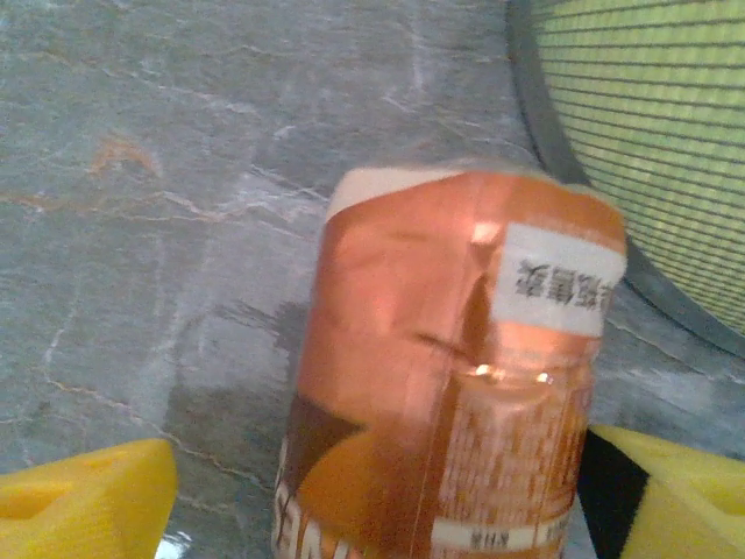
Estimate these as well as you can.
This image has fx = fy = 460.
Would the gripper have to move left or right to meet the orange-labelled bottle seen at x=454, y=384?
Easy: right.
